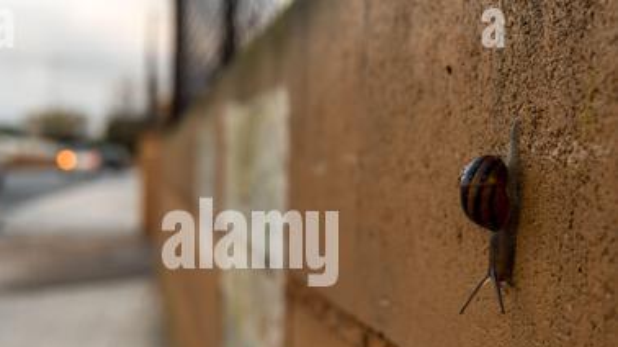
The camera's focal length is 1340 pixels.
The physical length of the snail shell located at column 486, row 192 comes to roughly 1.9 cm.
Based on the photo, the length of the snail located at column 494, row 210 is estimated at 4.9 cm.
